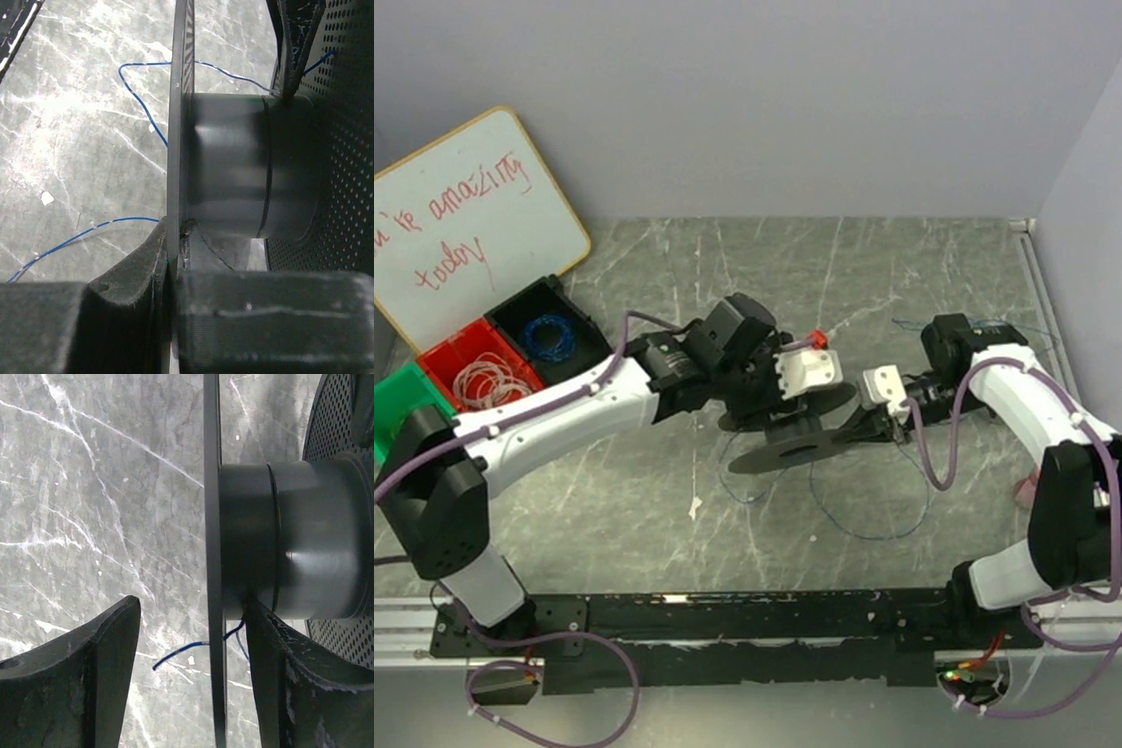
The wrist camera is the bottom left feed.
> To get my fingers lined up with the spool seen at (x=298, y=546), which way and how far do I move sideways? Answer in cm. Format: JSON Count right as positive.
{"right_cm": 4.4}
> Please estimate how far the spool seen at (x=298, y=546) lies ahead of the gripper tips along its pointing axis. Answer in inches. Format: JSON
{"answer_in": 0.5}
